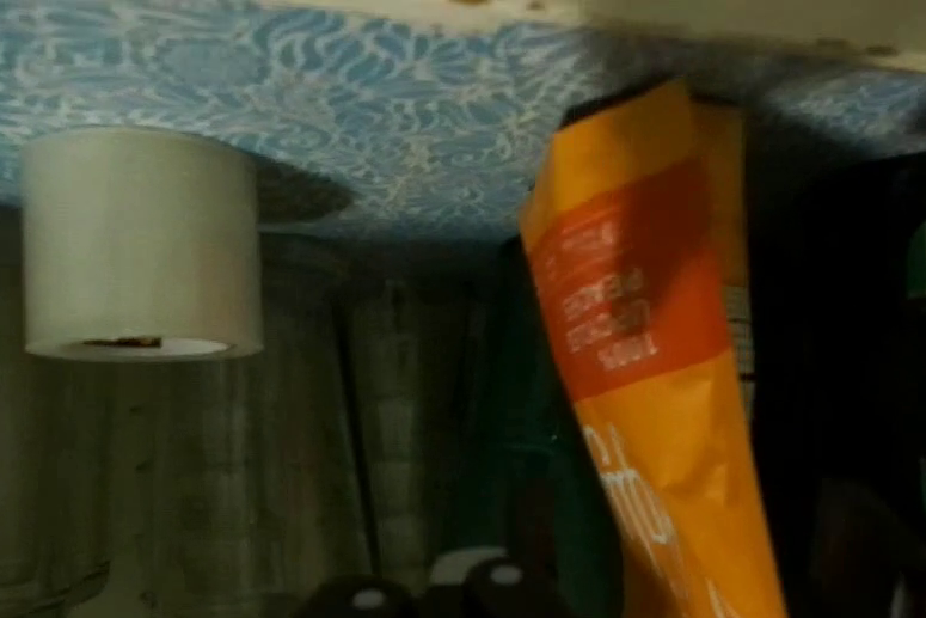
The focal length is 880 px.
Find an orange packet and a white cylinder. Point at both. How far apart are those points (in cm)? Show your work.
Orange packet: at (625, 261), depth ≈ 19.9 cm
White cylinder: at (141, 261), depth ≈ 21.0 cm
Offset in the image plane ≈ 11.5 cm
Depth offset = 21.0 - 19.9 = 1.1 cm
Straight-line distance = sqrt(offset in the image plane^2 + depth offset^2) = sqrt(11.5^2 + 1.1^2) = 11.6 cm
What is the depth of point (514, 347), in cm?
32.1
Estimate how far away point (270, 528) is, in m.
0.366
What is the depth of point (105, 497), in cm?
37.8
